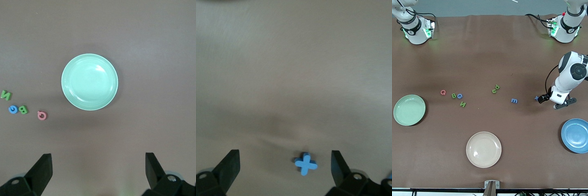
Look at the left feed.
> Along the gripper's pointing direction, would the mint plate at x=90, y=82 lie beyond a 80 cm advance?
no
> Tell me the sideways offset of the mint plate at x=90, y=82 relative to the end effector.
left 5.4 cm
